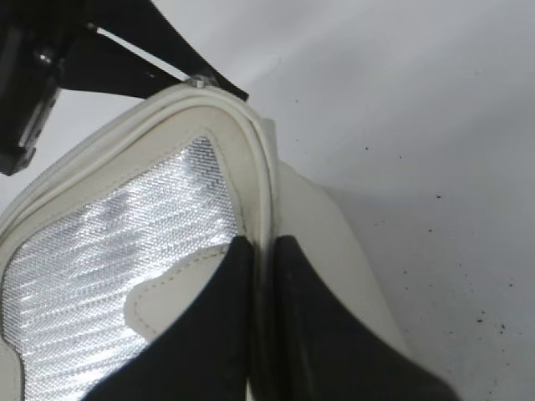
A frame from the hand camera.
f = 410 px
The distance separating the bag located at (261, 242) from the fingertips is 0.012 meters.
